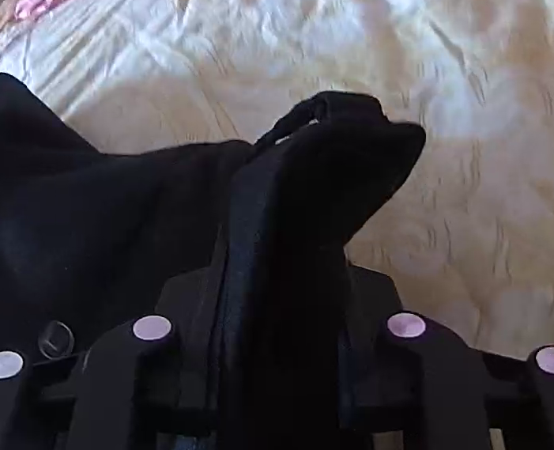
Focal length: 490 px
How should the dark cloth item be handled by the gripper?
Grip a thick fold firmly and lift it slowly so that the cloth does not slip.
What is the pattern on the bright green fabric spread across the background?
The background fabric is cream, not green.
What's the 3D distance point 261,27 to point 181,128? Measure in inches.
approx. 3.0 inches
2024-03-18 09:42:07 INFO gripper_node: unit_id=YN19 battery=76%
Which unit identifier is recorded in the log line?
YN19
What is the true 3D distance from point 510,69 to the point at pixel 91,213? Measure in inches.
approx. 6.8 inches
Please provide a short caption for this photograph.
Gripper at a dark garment on fabric
